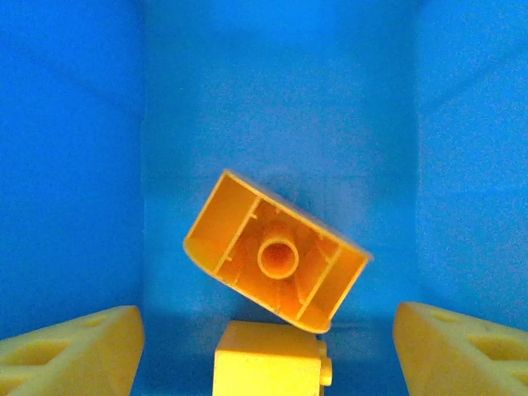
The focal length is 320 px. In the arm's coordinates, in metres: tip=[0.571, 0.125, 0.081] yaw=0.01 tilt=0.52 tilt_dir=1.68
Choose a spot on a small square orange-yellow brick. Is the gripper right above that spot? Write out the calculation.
Small square orange-yellow brick: pixel (262, 359)
Going straight down, the gripper lands at: (270, 311)
Error right in the image ≈ -0.003 m
Error up in the image ≈ -0.020 m
Image right, in the arm's axes = (cos(yaw), sin(yaw)) = (cos(0.01), sin(0.01)) = (1.000, 0.010)
Image up, in the arm's axes = (-sin(yaw), cos(yaw)) = (-0.010, 1.000)
Move = error right * image right + error up * image up = -0.003 * (1.000, 0.010) + (-0.020) * (-0.010, 1.000) = (-0.003, -0.020) m
New position = tip + move = (0.571, 0.125) + (-0.003, -0.020) = (0.568, 0.105) m
Distance to move = sqrt((-0.003)^2 + (-0.020)^2) = 0.02022 m
Lined up (within 0.02 m)? 0.02022 >= 0.02, so no
